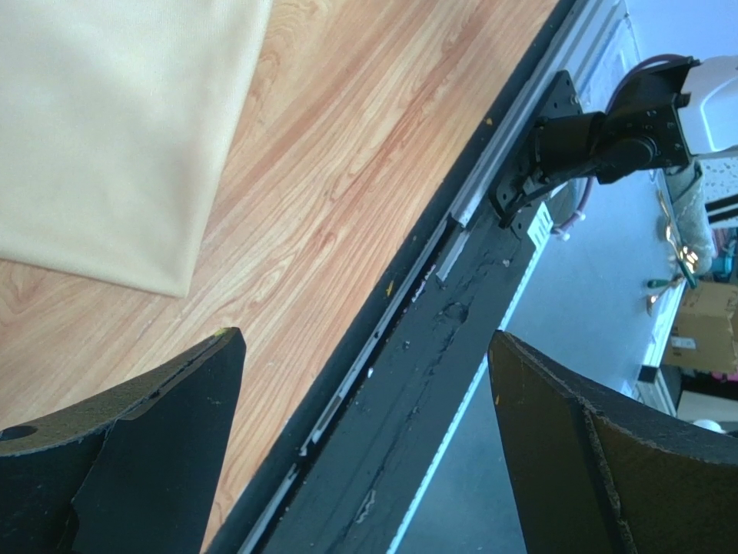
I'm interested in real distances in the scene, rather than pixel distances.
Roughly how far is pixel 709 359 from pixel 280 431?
382.5 cm

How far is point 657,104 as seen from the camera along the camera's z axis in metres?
0.402

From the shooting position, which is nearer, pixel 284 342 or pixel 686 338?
pixel 284 342

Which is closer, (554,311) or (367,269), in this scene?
(367,269)

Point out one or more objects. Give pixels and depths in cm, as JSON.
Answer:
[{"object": "black metal rail", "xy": [422, 347], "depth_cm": 42.2}]

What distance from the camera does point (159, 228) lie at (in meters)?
0.268

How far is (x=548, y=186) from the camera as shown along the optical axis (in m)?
0.502

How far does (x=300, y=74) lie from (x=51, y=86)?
14.6 centimetres

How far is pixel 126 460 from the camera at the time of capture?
77 mm

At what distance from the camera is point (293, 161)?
32.5 cm

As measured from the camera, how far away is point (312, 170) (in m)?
0.336

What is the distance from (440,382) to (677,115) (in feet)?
0.952

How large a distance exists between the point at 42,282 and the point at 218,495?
0.530ft

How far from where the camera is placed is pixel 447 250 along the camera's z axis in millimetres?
440

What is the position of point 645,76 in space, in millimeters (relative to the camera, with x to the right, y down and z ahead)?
(239, -173, 430)

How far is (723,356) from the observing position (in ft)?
10.640

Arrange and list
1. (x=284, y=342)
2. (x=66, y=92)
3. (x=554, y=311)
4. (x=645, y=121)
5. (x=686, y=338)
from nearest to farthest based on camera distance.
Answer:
(x=66, y=92)
(x=284, y=342)
(x=645, y=121)
(x=554, y=311)
(x=686, y=338)

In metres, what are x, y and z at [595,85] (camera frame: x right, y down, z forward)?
(0.279, -0.235, 0.614)
